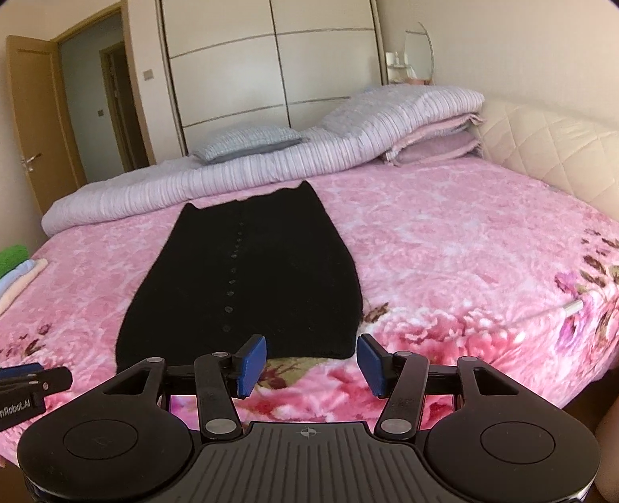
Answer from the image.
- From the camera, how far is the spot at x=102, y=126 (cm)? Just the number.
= 259
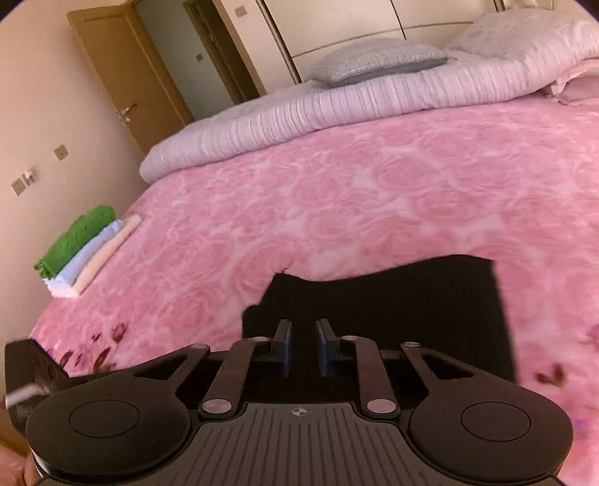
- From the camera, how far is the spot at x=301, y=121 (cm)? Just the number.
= 71
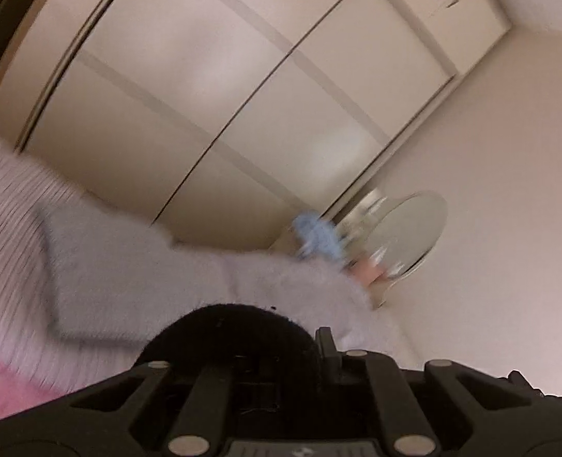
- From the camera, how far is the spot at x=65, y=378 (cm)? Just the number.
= 61
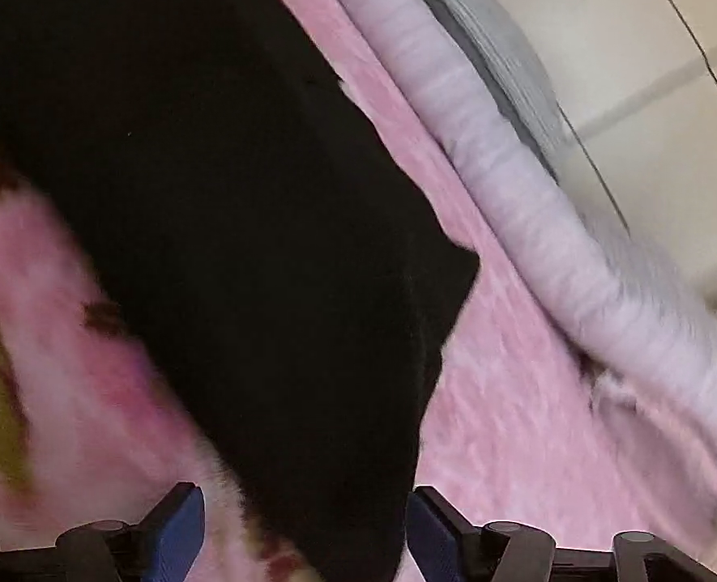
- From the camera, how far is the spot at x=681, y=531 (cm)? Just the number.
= 89
